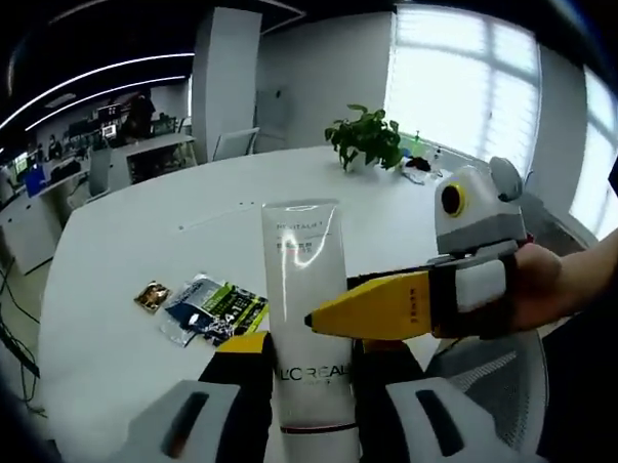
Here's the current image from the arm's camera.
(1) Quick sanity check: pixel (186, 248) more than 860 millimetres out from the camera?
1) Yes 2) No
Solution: 2) No
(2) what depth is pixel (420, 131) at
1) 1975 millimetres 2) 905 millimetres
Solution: 1) 1975 millimetres
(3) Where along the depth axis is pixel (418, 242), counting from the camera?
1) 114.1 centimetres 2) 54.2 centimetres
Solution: 2) 54.2 centimetres
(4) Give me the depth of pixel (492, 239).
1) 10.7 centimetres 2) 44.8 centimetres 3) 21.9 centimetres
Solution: 1) 10.7 centimetres
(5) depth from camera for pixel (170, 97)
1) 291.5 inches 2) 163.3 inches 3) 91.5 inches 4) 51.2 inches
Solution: 2) 163.3 inches
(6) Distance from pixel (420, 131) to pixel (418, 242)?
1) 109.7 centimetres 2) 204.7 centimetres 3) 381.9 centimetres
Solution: 2) 204.7 centimetres
